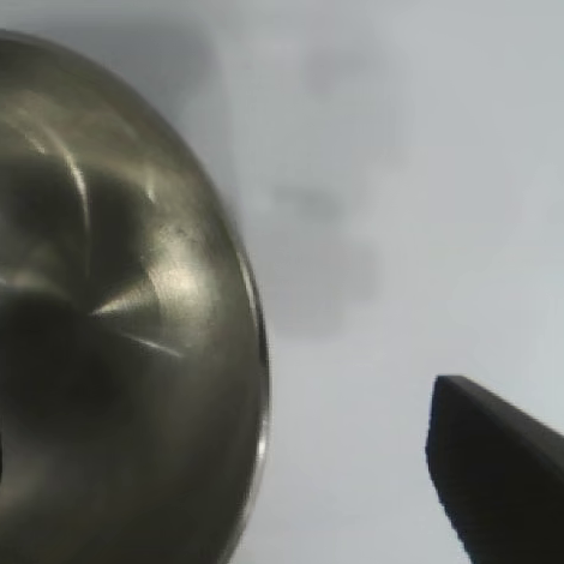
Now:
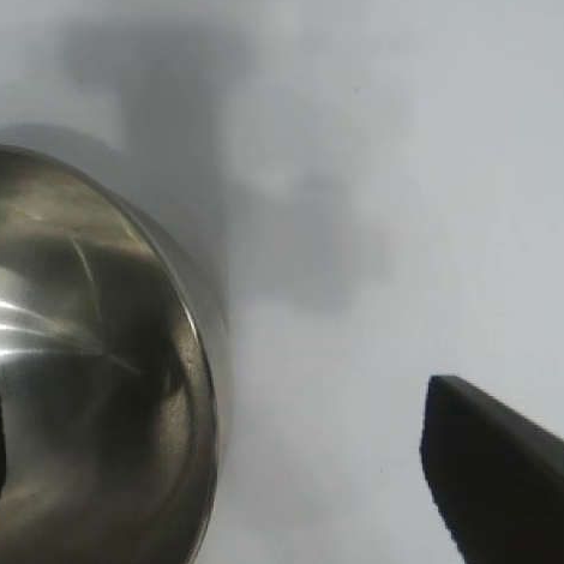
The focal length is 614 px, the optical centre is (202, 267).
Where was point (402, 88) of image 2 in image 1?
[296, 41]
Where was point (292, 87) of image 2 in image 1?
[182, 27]
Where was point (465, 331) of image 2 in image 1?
[334, 304]
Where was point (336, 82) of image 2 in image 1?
[229, 27]
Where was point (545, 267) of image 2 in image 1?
[419, 242]
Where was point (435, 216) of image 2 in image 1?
[316, 181]
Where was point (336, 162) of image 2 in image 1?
[222, 114]
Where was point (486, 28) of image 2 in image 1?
out of view
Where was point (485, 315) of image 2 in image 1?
[356, 288]
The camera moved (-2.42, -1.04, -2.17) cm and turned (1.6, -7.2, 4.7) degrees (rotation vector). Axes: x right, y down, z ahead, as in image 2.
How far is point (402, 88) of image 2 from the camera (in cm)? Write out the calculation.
In image 1: (296, 41)
Lens distortion: small
Corrected for the turn = (296, 41) rotated by (-1.6, 7.2, -4.7) degrees = (357, 45)
Parallax in x = 357 - 402 = -45 px
Pixels from centre = 357 - 202 = 155 px
Depth = (focal length * move right - pixels from centre * move ahead) / parallax = (614 * (-2.42) - 155 * (-2.17)) / (-45) = (-1485.88 - (-336.35)) / (-45) = -1149.53 / (-45) = 25.5 cm
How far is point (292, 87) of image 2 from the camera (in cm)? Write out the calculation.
In image 1: (182, 27)
Lens distortion: small
Corrected for the turn = (182, 27) rotated by (-1.6, 7.2, -4.7) degrees = (240, 45)
Parallax in x = 240 - 292 = -52 px
Pixels from centre = 240 - 202 = 38 px
Depth = (focal length * move right - pixels from centre * move ahead) / parallax = (614 * (-2.42) - 38 * (-2.17)) / (-52) = (-1485.88 - (-82.46)) / (-52) = -1403.42 / (-52) = 27.0 cm
